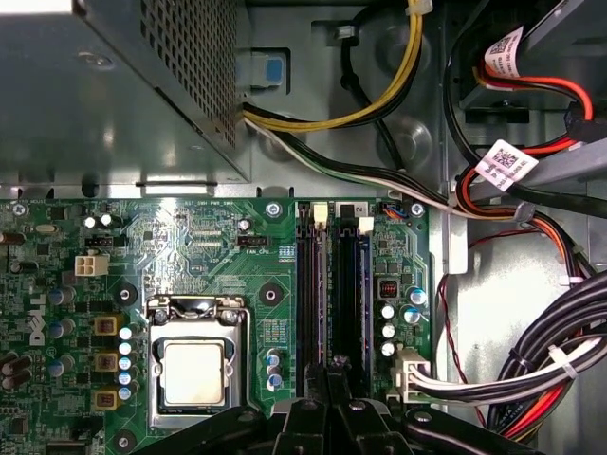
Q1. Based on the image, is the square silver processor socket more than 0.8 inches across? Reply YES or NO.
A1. YES

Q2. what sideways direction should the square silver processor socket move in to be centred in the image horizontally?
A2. right

